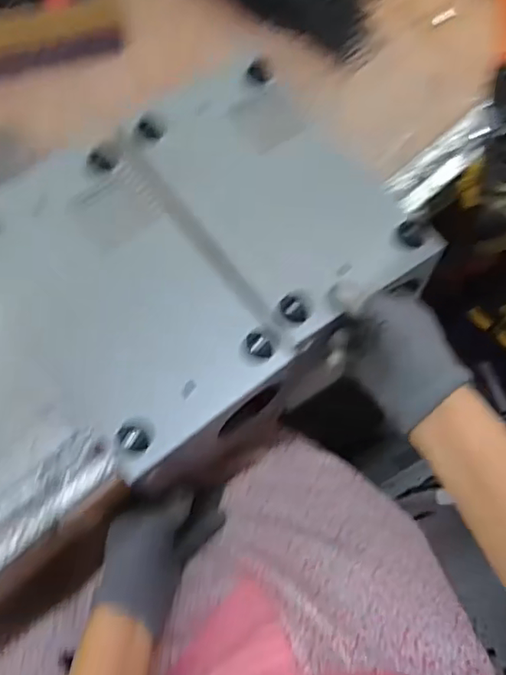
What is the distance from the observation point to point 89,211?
0.487m

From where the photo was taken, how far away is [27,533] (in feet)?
1.327

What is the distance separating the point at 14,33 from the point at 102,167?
0.158 metres

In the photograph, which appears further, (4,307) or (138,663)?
(4,307)

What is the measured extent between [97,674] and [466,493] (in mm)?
293

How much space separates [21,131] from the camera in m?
0.539

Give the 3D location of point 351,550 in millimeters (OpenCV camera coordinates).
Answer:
(89, 191, 485)

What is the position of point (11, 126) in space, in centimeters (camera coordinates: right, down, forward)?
(-22.4, -19.4, 53.6)

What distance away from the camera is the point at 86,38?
556 mm

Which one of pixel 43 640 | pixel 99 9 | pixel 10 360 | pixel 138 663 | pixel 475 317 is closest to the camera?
pixel 138 663

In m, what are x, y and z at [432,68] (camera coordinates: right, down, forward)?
(0.182, -0.270, 0.582)

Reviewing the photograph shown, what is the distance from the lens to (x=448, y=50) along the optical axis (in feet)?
1.931

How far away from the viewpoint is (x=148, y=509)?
48.8 cm

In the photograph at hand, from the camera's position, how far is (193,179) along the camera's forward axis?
50.3cm

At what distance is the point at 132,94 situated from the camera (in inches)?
22.53

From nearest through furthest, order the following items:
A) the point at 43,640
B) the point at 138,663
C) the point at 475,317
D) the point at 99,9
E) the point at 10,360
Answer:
the point at 138,663
the point at 10,360
the point at 43,640
the point at 99,9
the point at 475,317

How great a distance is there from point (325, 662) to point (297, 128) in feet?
1.497

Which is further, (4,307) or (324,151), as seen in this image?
(324,151)

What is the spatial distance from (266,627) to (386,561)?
119 mm

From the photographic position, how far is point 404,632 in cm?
43.5

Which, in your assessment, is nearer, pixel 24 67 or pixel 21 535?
pixel 21 535

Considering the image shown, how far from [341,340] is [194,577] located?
0.817 feet
